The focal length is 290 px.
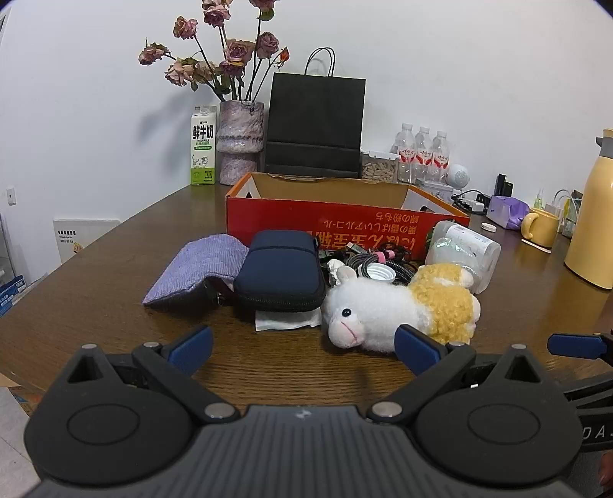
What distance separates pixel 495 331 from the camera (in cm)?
23.8

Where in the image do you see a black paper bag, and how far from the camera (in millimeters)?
[314, 126], 722 millimeters

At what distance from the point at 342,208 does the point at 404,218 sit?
0.083 metres

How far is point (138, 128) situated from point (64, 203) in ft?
1.686

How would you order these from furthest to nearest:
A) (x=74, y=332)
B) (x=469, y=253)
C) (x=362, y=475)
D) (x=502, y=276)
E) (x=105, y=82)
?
(x=105, y=82)
(x=502, y=276)
(x=469, y=253)
(x=74, y=332)
(x=362, y=475)

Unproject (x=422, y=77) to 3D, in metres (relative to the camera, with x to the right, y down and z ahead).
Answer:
(0.384, -0.581, 0.742)

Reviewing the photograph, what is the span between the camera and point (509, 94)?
0.730 meters

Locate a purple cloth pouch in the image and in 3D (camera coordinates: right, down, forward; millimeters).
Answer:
(199, 268), at (-82, 10, 214)

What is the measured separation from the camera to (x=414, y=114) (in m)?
0.795

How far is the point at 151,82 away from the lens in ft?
2.434

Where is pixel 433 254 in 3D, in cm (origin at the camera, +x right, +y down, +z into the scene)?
(14.1, -0.2, 29.0)

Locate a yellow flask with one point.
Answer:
[592,230]

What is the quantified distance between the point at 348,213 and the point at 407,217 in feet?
0.258

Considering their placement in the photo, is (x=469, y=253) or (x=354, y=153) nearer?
(x=469, y=253)

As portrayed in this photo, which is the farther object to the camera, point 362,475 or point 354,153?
point 354,153

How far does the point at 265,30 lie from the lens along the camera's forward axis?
68.8 centimetres

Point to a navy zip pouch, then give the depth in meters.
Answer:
[282,272], 0.240 meters

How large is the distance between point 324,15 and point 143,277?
0.901 metres

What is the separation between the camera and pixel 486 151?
2.723 feet

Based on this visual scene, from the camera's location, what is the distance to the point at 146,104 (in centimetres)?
77.3

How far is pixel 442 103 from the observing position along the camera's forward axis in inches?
30.47

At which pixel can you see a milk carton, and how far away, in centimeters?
(203, 148), 75.1 centimeters

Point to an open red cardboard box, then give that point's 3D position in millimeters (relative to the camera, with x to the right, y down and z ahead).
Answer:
(345, 218), at (50, -46, 348)
